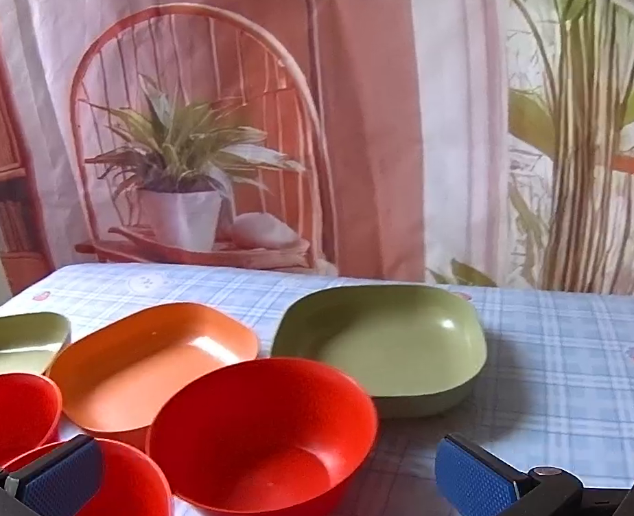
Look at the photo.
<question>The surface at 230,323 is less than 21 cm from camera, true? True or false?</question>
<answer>False</answer>
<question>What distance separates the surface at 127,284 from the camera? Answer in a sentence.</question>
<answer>The surface at 127,284 has a depth from the camera of 55 cm.</answer>
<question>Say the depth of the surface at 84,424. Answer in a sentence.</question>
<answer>The camera sees the surface at 84,424 at a depth of 32 cm.</answer>
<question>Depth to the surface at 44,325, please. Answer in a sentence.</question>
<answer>Looking through the camera, the surface at 44,325 is about 43 cm away.</answer>
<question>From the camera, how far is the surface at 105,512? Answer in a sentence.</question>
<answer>The range from the camera to the surface at 105,512 is 23 cm.</answer>
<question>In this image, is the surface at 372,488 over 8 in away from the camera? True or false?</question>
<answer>True</answer>
